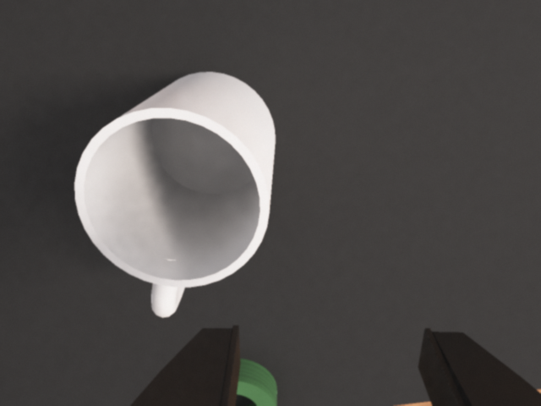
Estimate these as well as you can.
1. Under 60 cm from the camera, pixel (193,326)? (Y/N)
Y.
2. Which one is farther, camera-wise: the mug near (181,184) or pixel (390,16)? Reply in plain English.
It would be the mug near (181,184).
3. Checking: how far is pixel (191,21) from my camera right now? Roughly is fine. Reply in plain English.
Looks like 21 cm.
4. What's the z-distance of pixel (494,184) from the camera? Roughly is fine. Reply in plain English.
The camera is 23 cm from pixel (494,184).
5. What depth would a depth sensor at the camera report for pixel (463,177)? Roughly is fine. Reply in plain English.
About 23 cm from the camera.
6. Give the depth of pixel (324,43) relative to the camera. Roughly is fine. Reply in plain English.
Roughly 21 cm from the viewpoint.
